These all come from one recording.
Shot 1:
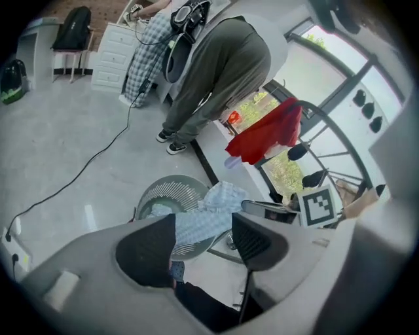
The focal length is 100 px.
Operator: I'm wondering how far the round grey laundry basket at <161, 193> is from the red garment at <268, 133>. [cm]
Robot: 59.0
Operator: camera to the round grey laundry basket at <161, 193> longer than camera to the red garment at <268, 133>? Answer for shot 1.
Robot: yes
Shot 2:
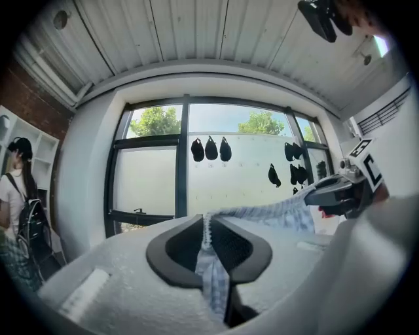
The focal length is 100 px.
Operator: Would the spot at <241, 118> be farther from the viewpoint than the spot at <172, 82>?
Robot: yes
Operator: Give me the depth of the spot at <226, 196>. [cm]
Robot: 97.7
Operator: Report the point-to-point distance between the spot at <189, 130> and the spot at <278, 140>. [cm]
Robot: 120.2
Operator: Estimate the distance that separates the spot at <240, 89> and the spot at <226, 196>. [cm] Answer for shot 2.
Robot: 135.3
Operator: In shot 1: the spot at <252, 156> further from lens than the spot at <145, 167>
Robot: no
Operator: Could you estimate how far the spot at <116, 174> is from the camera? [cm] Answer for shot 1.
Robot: 48.0
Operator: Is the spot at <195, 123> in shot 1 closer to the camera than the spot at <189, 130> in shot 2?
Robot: yes
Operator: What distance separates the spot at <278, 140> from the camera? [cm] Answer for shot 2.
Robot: 117.2
